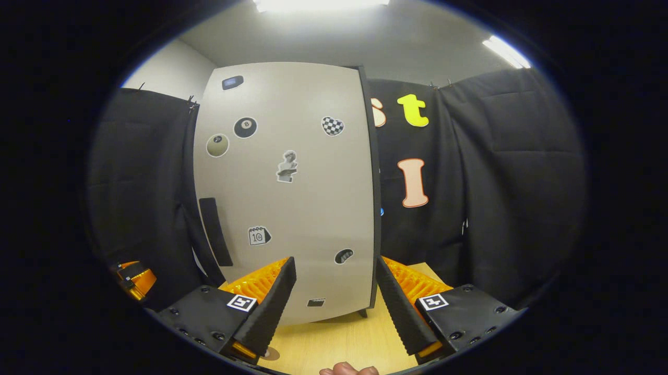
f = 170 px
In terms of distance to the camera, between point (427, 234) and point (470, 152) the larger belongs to point (427, 234).
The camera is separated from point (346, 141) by 32.6 centimeters.
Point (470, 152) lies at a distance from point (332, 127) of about 90.9 centimeters.
